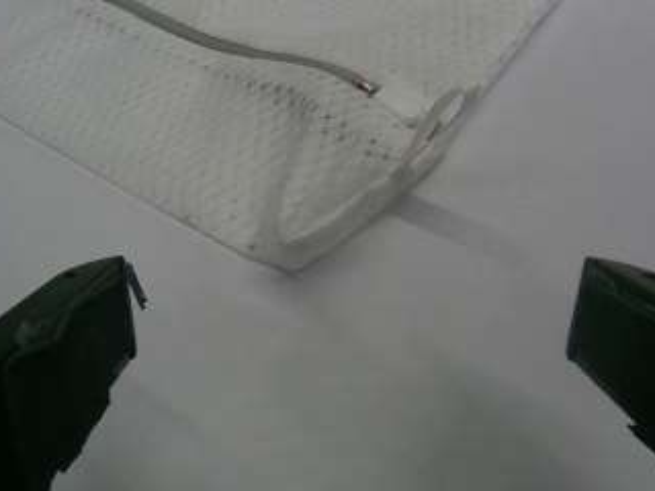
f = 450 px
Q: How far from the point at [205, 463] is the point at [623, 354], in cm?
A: 10.4 centimetres.
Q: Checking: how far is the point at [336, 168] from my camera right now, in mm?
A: 160 millimetres.
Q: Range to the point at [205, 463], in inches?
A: 4.8 inches.
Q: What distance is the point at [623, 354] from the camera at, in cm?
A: 7.7 centimetres.
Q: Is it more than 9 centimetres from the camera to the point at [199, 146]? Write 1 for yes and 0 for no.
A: 1
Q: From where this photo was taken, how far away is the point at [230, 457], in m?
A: 0.123 metres.
